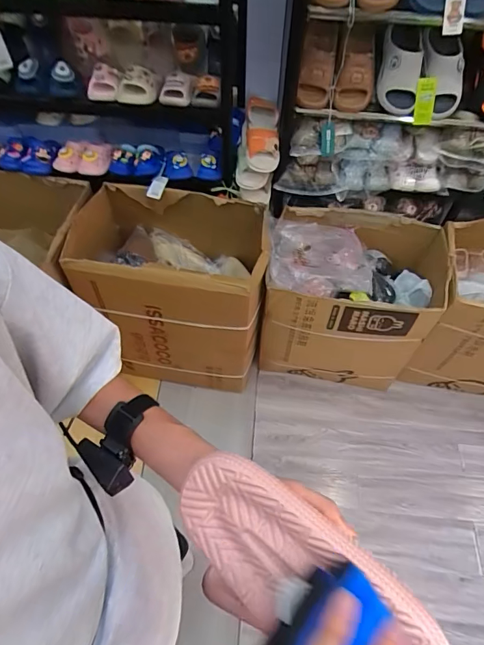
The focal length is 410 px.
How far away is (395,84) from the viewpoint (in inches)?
48.30

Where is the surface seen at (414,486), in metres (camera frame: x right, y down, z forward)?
(0.667, 0.634, 1.591)

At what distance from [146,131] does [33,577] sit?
1.457 m

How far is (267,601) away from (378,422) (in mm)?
1509

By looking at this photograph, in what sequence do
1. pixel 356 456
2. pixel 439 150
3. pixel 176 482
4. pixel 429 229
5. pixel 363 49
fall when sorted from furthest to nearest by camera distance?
pixel 356 456, pixel 429 229, pixel 439 150, pixel 363 49, pixel 176 482

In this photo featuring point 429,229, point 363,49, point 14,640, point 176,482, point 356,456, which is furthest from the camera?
point 356,456

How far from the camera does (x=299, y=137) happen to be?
1.331m

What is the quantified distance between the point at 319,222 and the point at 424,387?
880 mm

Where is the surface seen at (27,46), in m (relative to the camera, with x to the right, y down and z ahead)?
(-0.706, -0.909, 1.352)

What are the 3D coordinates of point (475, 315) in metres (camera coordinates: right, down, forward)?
(0.769, -0.025, 1.351)

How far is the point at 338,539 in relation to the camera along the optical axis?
12.84 inches

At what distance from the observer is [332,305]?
1.315m

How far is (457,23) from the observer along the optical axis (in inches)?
39.33

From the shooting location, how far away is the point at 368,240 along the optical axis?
161.8cm

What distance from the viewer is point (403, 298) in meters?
1.533

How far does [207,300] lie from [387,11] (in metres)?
0.903

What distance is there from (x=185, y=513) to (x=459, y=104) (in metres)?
1.400

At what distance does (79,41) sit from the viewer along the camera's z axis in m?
1.278

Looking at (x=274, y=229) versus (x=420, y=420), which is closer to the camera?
(x=274, y=229)

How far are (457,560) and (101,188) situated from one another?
1823 millimetres

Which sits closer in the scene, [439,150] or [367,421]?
[439,150]

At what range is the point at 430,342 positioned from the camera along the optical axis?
5.028ft

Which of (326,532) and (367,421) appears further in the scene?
(367,421)
